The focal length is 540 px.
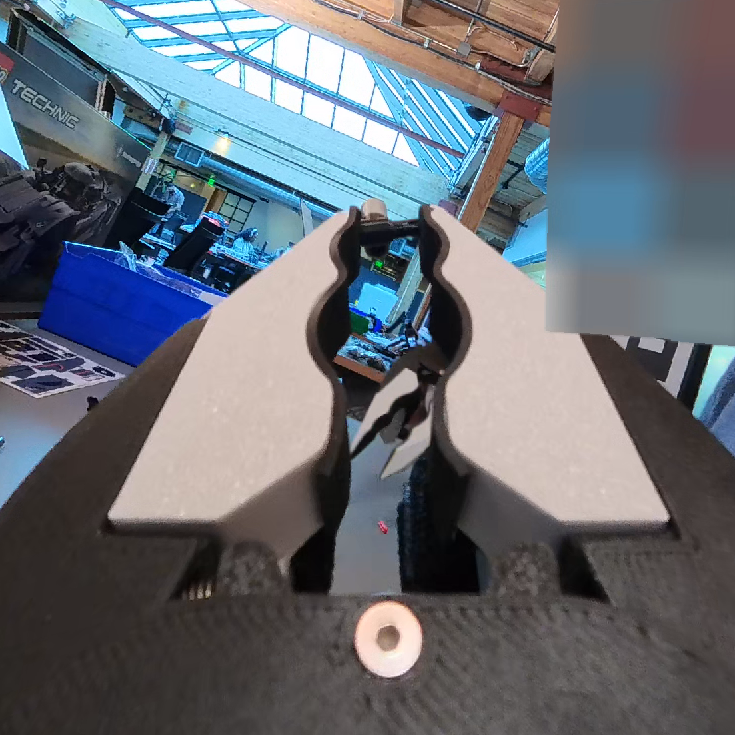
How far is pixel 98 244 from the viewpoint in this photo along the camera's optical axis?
2.649 feet

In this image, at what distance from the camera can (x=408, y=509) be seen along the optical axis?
25.9 centimetres

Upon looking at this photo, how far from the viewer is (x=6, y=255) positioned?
2.052 ft

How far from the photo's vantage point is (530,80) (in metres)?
4.070

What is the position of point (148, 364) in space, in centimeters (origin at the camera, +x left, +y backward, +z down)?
(3.4, -8.8, -0.2)

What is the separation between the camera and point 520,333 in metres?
0.090

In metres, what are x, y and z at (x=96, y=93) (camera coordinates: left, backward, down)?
(0.495, -0.932, -0.510)

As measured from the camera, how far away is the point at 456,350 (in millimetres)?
99

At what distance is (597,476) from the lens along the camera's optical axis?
0.231ft

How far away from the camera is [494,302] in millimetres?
96

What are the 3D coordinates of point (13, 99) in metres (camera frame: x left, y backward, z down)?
(0.349, -0.507, -0.270)

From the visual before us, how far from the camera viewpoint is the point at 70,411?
0.460 metres
